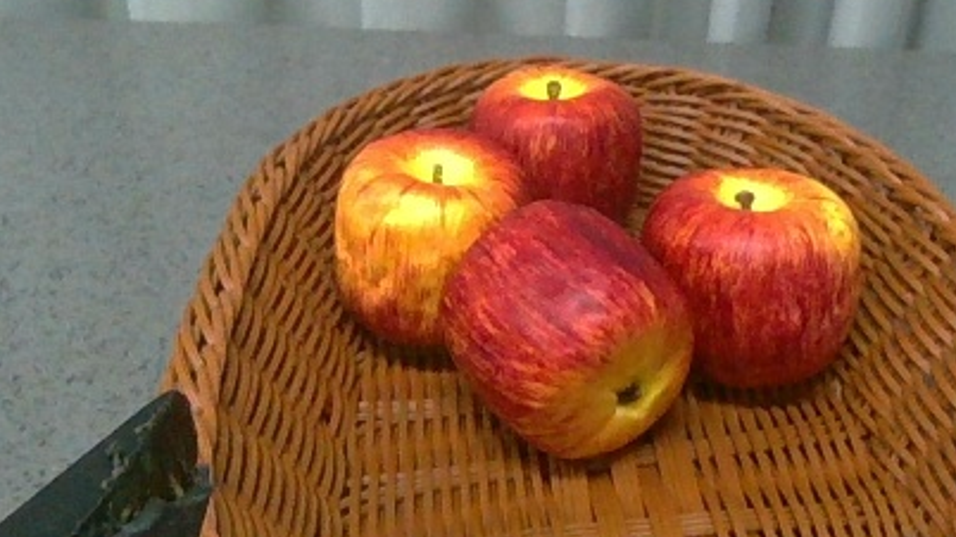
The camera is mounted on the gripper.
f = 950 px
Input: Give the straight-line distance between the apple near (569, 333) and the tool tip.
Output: About 153 mm
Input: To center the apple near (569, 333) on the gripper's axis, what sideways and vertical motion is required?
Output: 12 mm to the right; 87 mm down
